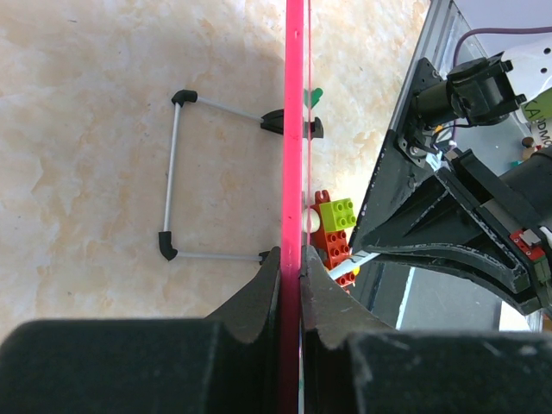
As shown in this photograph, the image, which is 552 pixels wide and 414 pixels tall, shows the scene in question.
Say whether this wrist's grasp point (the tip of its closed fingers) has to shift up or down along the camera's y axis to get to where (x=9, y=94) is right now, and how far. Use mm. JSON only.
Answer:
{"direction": "up", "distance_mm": 101}

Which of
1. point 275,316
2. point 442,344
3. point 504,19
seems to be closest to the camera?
point 442,344

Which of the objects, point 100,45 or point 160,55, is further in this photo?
point 160,55

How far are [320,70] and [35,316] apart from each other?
0.398 metres

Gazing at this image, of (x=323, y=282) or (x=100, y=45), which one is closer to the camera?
(x=323, y=282)

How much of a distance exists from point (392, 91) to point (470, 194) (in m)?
0.374

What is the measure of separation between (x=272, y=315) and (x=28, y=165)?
269 millimetres

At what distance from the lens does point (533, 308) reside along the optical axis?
0.225 metres

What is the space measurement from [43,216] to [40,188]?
0.069ft

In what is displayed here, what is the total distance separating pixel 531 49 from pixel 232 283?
444 mm

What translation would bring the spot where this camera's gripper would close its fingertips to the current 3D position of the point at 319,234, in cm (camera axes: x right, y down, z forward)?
(4.2, 1.1, 26.1)

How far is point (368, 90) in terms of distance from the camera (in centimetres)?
53.1

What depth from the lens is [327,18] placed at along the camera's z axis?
1.639 feet

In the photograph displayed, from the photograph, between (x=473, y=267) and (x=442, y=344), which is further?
(x=473, y=267)

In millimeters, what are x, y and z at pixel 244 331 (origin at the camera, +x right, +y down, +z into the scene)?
(-6, 23, 70)

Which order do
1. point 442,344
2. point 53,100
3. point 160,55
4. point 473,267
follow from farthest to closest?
point 160,55, point 53,100, point 473,267, point 442,344

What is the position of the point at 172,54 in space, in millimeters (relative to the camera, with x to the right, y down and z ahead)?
(-97, -144, 356)

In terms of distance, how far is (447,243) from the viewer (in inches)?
9.51

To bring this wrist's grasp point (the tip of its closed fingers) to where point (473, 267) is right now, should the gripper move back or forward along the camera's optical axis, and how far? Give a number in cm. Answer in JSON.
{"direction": "forward", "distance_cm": 9.8}

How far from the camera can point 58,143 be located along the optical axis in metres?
0.290

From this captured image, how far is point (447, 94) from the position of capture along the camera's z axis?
0.527 metres

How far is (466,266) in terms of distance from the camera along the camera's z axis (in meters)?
0.250

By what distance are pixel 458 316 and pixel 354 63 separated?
0.423m

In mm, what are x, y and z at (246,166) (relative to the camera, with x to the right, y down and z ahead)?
(-30, -41, 387)

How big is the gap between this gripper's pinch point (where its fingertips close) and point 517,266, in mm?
136

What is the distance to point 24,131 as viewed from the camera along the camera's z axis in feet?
0.912

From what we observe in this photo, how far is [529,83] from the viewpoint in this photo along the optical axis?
441mm
